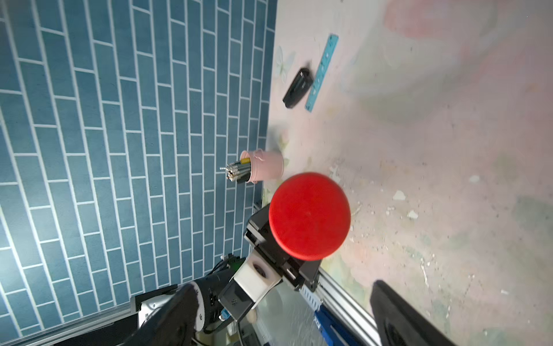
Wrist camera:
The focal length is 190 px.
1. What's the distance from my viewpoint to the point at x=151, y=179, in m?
~0.603 metres
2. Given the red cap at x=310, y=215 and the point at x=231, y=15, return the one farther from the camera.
The point at x=231, y=15
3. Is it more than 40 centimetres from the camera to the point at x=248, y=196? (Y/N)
Y
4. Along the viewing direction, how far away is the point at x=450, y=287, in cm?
~29.3 centimetres
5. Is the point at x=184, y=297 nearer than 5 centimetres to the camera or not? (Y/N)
N
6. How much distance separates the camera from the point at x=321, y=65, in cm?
~47.4 centimetres
